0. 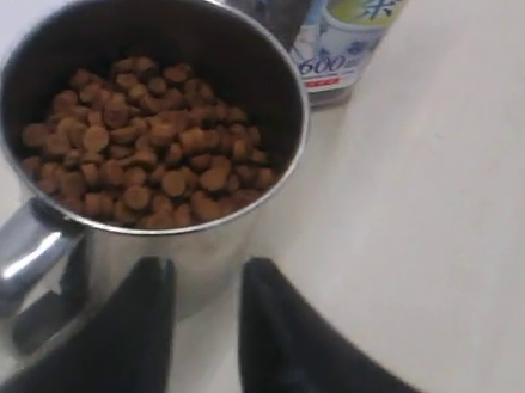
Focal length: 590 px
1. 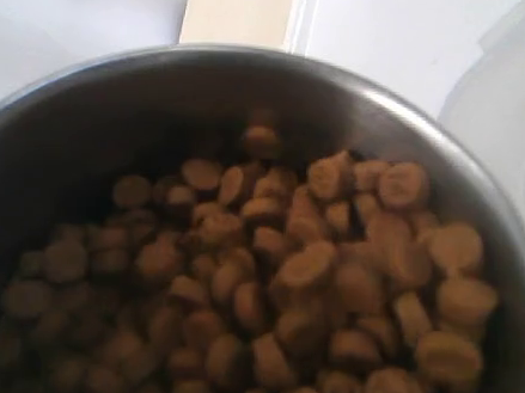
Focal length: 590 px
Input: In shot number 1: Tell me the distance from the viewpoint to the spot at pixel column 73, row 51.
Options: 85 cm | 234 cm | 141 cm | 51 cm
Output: 51 cm
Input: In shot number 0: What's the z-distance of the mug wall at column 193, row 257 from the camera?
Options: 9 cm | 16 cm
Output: 16 cm
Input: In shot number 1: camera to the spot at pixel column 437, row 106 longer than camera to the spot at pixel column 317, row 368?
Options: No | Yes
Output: Yes
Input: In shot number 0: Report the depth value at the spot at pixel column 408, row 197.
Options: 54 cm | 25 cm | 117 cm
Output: 25 cm
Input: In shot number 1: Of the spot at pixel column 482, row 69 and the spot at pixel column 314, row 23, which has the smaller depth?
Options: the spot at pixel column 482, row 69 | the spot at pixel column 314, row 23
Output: the spot at pixel column 482, row 69
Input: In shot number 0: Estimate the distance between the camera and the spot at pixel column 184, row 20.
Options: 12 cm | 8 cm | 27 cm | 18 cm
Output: 18 cm
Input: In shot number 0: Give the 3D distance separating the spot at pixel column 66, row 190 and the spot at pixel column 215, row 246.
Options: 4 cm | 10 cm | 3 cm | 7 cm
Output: 4 cm
